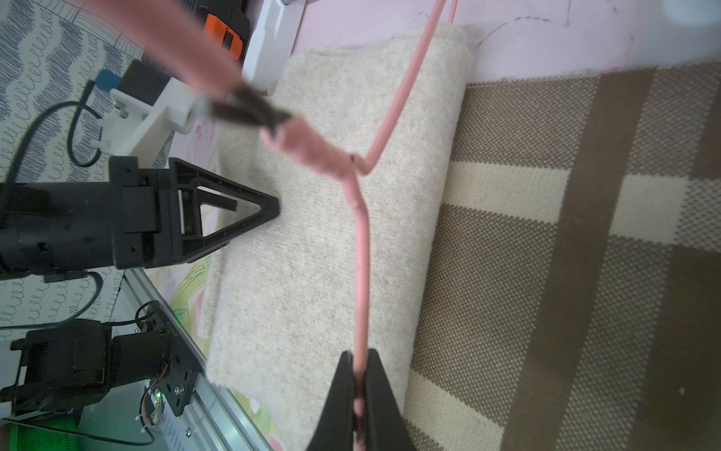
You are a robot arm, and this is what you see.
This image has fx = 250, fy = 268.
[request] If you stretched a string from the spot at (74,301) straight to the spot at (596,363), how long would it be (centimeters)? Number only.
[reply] 83.7
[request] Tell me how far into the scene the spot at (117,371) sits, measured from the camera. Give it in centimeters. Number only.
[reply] 34.5
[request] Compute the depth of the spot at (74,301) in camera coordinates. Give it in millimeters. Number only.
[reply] 537
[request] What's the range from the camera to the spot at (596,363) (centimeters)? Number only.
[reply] 12.9
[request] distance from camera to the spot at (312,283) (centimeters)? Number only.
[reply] 19.1
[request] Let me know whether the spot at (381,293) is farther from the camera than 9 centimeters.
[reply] yes
